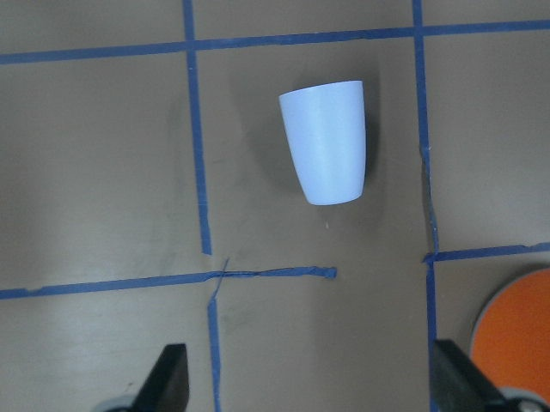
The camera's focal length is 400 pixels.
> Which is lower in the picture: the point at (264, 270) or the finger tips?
the finger tips
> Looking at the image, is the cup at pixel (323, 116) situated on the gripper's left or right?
right
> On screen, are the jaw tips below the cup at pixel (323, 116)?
yes
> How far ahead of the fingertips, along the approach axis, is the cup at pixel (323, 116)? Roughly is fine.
0.20 meters
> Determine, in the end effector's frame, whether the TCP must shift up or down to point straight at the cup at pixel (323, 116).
up
